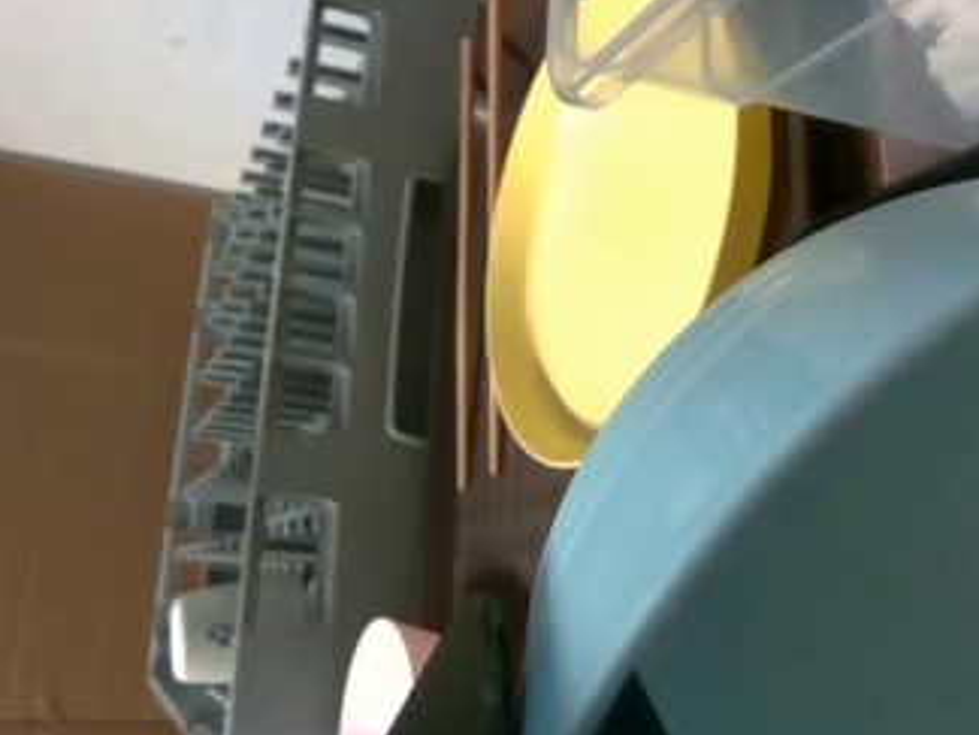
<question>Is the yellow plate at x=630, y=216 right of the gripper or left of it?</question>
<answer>right</answer>
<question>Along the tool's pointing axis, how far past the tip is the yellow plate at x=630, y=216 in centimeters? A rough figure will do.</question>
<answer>27</answer>
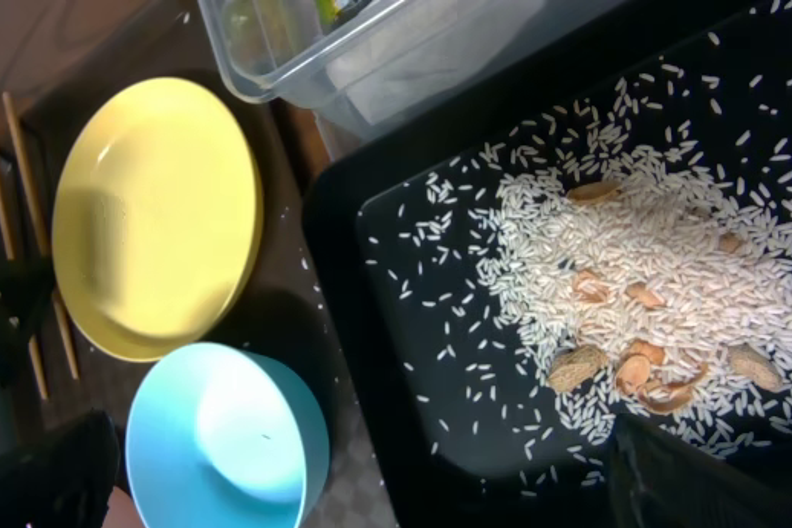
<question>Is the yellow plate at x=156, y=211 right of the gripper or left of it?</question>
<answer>left</answer>
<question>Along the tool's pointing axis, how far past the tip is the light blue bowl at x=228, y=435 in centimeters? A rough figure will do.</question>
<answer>16</answer>
